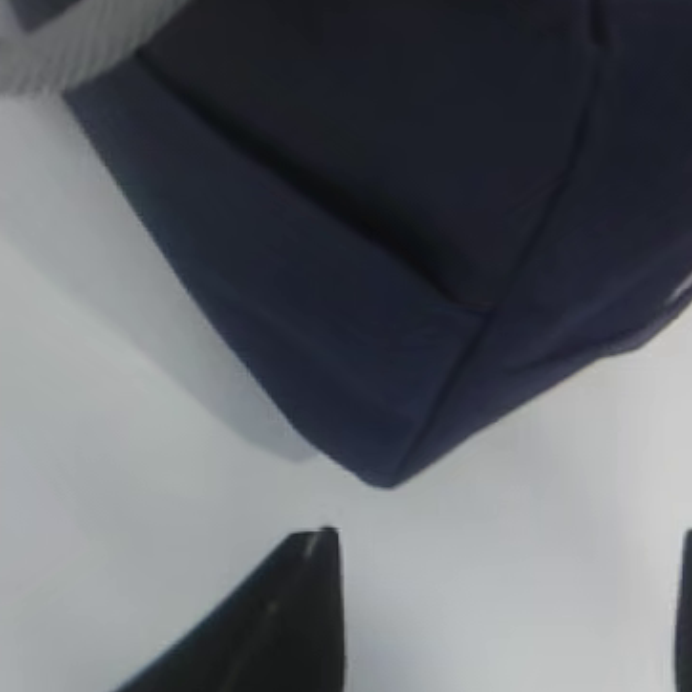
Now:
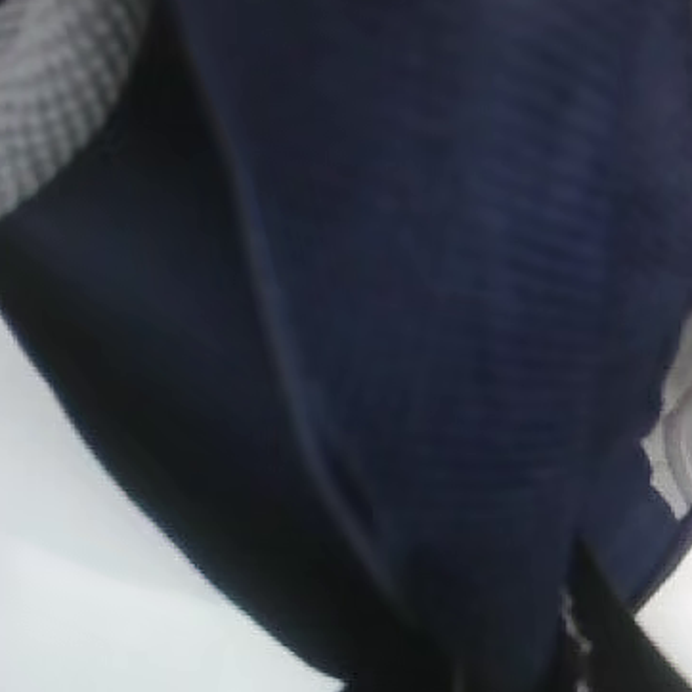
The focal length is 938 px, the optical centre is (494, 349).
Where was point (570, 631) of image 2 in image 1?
on the gripper
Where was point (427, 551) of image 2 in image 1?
moved
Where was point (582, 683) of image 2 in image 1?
on the gripper
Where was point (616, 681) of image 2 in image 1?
on the gripper
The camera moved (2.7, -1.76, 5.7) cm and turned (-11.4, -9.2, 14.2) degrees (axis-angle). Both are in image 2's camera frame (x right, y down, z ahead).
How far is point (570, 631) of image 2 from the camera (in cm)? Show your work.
In image 1: it moves with the camera, so can't triangulate
Depth by eye ≈ 9.1 cm
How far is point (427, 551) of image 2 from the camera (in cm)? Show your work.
In image 1: it moved, so can't triangulate
Depth by eye ≈ 10.4 cm
